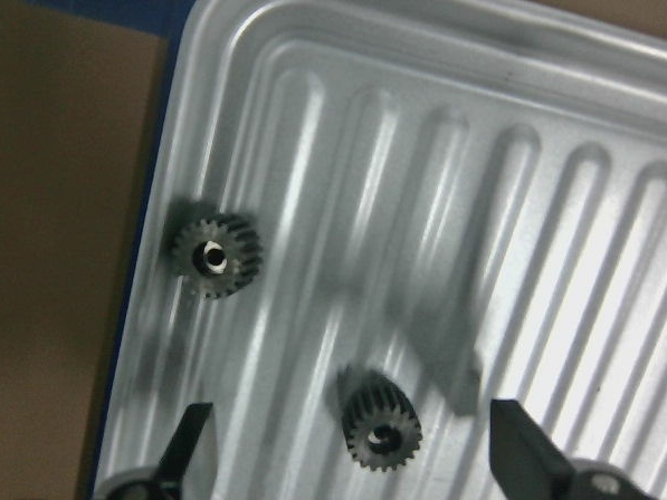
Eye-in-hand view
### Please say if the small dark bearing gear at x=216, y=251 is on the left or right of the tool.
left

